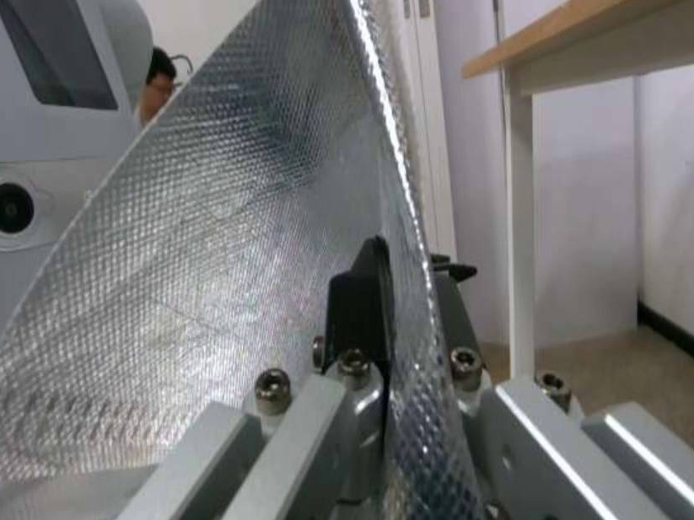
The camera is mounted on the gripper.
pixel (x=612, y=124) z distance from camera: 124 cm
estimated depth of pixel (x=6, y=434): 15 cm
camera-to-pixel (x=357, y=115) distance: 16 cm
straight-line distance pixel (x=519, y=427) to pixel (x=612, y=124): 145 cm
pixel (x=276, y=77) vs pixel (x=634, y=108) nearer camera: pixel (x=276, y=77)
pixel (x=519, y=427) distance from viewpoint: 8 cm
